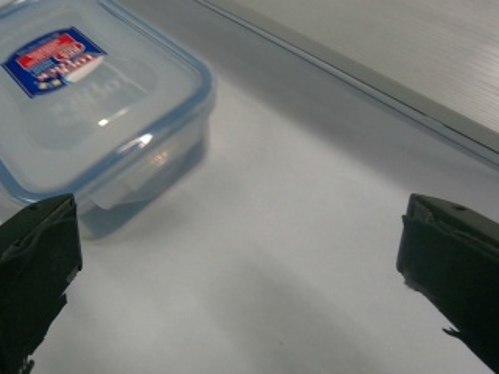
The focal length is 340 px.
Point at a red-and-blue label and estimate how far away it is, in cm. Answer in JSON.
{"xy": [52, 59], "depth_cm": 14.6}
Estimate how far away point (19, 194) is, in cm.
11.7
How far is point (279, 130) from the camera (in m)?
0.185
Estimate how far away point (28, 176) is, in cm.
12.1
